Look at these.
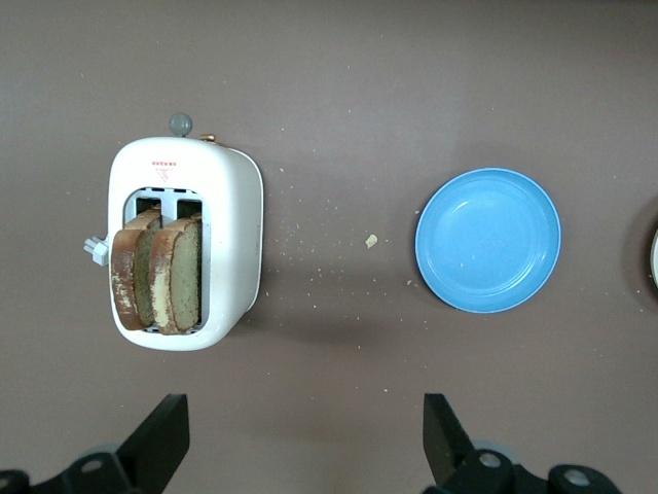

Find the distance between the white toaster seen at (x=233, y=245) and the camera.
about 411 mm
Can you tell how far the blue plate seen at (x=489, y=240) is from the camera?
about 554 mm
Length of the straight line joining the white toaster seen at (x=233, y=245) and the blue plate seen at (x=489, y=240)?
about 351 mm
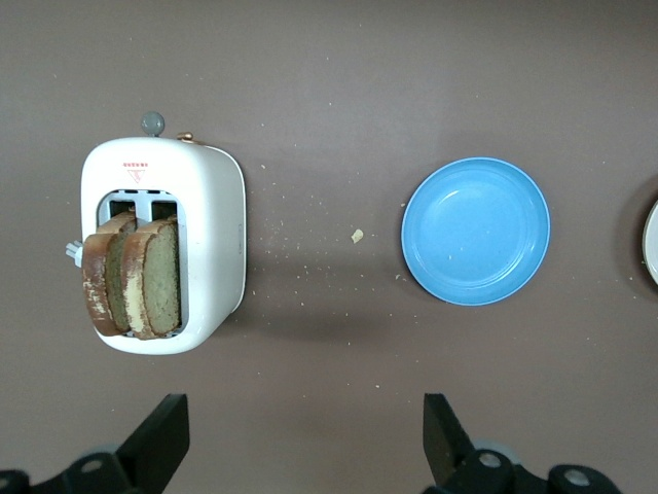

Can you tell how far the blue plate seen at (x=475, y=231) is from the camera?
about 544 mm
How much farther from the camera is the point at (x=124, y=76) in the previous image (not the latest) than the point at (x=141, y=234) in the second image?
185 mm
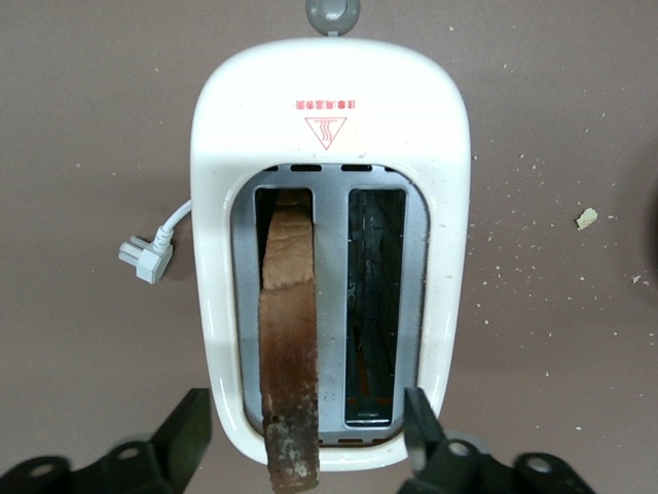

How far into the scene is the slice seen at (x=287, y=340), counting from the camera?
about 129 mm
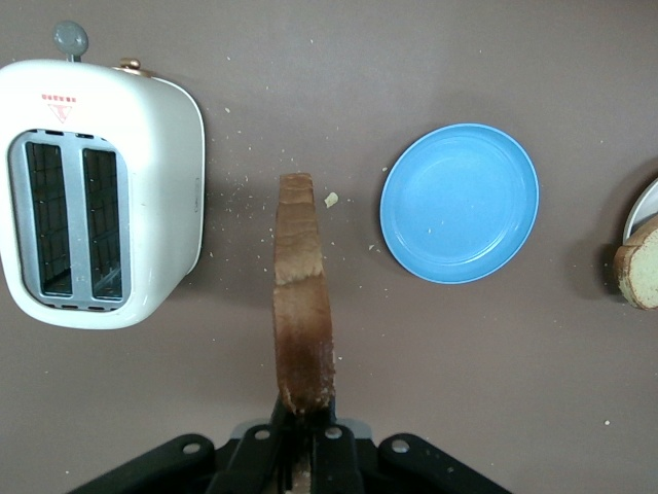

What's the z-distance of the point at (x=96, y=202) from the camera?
about 339 mm
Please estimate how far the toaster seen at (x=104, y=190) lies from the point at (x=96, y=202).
about 19 mm
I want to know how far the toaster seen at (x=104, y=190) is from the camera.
about 354 mm
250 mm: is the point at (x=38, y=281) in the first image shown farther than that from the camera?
yep
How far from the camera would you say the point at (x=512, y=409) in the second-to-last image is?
about 404 mm
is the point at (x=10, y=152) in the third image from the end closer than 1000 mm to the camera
yep
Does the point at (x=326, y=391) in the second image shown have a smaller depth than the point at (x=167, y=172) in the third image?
nope
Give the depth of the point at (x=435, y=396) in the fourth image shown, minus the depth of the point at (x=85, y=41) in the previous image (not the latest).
299 mm
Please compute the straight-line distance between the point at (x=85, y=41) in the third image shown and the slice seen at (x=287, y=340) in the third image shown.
about 304 mm
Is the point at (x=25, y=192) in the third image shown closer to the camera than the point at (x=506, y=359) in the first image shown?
yep
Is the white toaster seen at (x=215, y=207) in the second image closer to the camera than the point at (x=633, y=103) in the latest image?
yep
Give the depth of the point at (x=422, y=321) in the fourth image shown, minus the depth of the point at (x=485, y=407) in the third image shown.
153 mm
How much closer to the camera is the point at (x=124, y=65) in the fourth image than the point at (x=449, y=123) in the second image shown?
132 mm
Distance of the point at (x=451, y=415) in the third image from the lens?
about 405 mm
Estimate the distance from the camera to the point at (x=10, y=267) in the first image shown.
about 570 mm
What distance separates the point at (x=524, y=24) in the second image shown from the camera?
about 508 mm
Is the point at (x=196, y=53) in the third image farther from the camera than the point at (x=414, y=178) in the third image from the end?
nope
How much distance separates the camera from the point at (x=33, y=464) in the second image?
about 612 mm
